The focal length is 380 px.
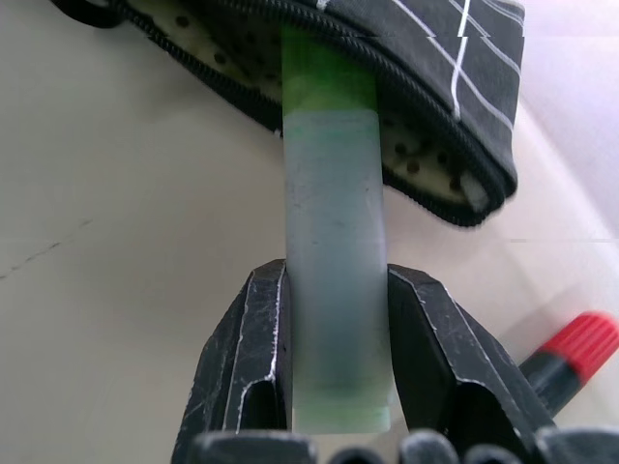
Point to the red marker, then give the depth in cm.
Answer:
(579, 344), 15.2 cm

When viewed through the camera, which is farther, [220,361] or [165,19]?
[165,19]

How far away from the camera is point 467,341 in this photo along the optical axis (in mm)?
62

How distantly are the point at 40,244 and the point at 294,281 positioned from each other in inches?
3.38

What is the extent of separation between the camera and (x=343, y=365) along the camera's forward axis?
83 millimetres

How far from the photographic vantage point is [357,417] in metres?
0.084

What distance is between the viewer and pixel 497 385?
5.7cm

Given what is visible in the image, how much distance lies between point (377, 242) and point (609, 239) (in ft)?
0.542

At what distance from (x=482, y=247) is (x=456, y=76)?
7.9 cm

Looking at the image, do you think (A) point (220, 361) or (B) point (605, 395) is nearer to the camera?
(A) point (220, 361)

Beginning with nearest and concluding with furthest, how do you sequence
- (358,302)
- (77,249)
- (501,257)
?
(358,302)
(77,249)
(501,257)

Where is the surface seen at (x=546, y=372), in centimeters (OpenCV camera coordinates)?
(9.2, 5.3, 14.2)

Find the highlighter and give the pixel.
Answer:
[331,193]

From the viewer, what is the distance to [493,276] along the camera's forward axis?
0.518 ft

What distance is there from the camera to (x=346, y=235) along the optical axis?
8.6 cm

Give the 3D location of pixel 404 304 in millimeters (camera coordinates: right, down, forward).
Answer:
(20, 15, 77)

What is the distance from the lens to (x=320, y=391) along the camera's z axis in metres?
0.084

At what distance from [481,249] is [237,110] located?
113mm

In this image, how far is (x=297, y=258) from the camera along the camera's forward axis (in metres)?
0.087
